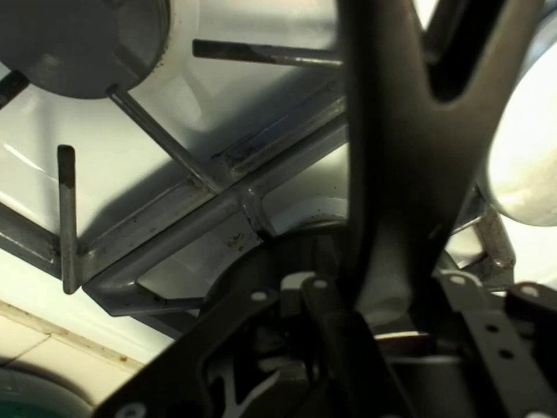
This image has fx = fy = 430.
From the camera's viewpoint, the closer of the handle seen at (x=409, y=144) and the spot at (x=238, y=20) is the handle seen at (x=409, y=144).
